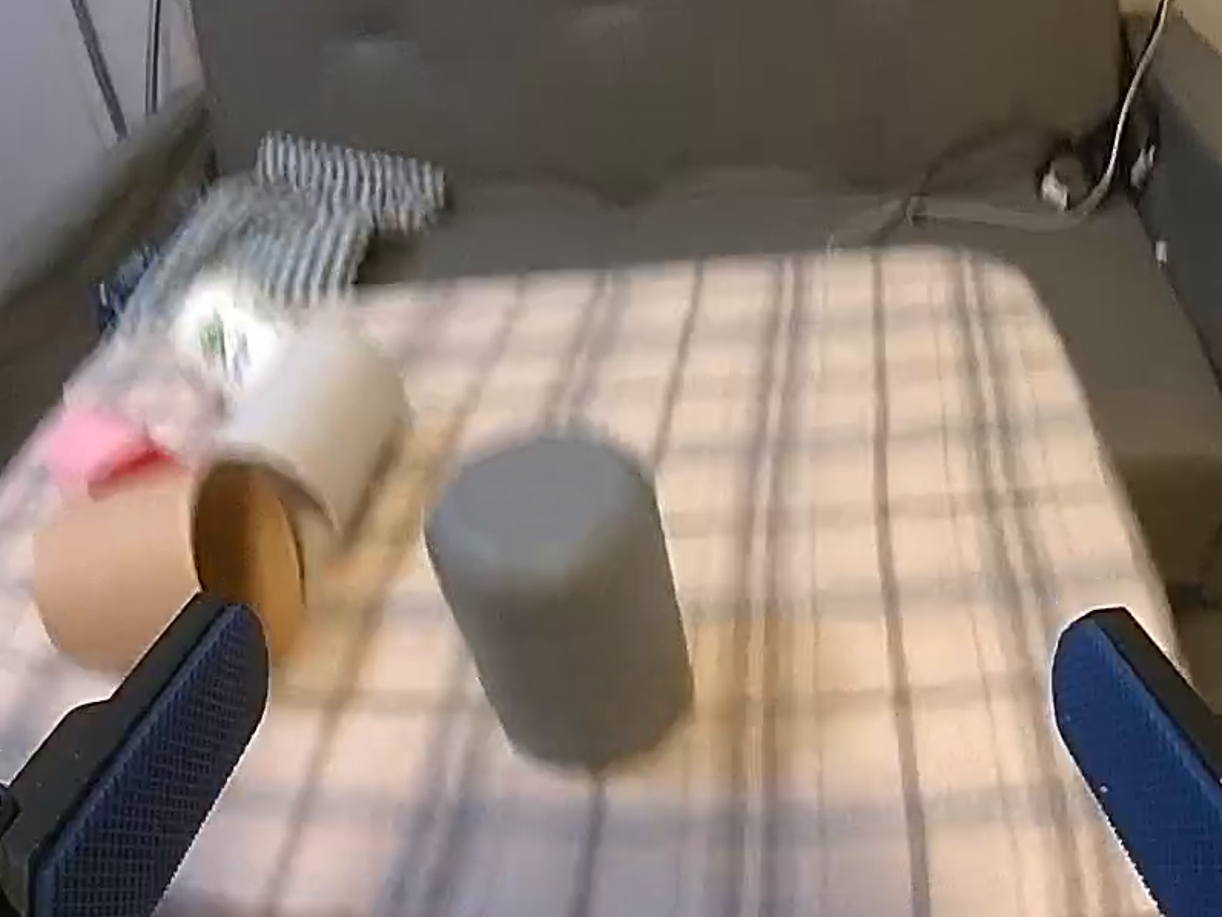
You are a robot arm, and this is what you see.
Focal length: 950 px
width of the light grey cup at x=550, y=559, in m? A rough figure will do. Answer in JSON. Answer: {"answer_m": 0.06}
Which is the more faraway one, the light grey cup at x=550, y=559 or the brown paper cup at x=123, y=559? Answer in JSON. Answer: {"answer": "brown paper cup"}
